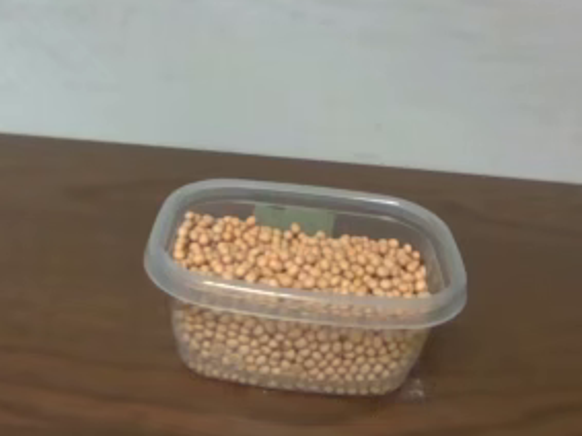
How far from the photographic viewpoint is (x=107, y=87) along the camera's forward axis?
584mm

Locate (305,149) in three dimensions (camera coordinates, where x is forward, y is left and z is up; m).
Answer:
(0.620, -0.012, 0.062)

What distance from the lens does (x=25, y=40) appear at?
563 mm

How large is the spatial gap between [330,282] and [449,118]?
1.067 ft

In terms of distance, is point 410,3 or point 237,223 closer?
point 237,223

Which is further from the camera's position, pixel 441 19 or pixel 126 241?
pixel 441 19

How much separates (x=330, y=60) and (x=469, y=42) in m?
0.12

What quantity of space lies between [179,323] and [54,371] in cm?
7.4

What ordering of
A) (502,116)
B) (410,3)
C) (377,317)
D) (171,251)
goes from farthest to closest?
(502,116), (410,3), (171,251), (377,317)

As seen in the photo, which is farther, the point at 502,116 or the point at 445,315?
the point at 502,116

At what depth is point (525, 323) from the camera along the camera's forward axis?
0.43m

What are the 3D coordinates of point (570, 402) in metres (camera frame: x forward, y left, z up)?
(0.369, -0.153, -0.102)

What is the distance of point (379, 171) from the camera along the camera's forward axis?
62.1cm

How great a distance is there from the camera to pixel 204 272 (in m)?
0.34

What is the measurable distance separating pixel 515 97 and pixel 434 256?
0.31 metres

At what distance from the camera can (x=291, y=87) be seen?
0.59 m

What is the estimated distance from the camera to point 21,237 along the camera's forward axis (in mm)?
448

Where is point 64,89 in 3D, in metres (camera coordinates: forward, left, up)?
(0.583, 0.200, 0.113)

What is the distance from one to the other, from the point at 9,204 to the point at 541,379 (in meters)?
0.38

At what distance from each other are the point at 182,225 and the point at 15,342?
0.11m

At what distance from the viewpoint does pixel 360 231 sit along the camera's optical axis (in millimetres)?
391

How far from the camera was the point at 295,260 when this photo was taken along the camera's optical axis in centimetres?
35.6

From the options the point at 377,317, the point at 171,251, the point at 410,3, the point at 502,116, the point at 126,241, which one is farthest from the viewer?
the point at 502,116
